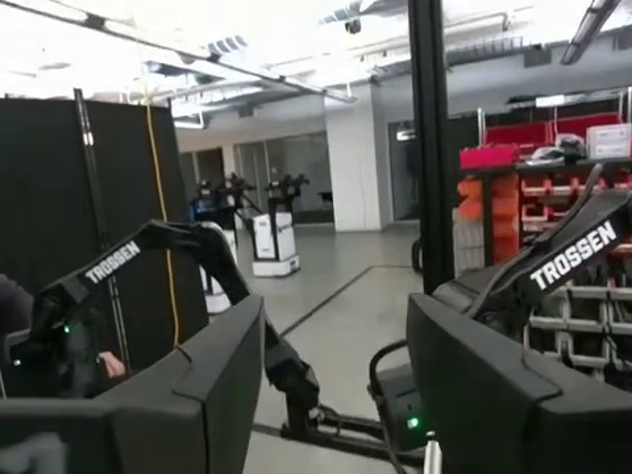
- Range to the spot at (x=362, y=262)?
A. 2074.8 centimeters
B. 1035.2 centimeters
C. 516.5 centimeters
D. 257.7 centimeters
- C
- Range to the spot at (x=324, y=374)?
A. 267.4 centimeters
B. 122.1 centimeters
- A
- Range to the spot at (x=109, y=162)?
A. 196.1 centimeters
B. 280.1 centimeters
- A
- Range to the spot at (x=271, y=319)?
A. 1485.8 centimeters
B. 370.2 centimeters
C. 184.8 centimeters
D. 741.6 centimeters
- B
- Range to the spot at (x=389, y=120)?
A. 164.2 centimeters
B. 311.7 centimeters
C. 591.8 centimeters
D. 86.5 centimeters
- C
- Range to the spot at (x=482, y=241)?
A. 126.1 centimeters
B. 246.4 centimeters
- B
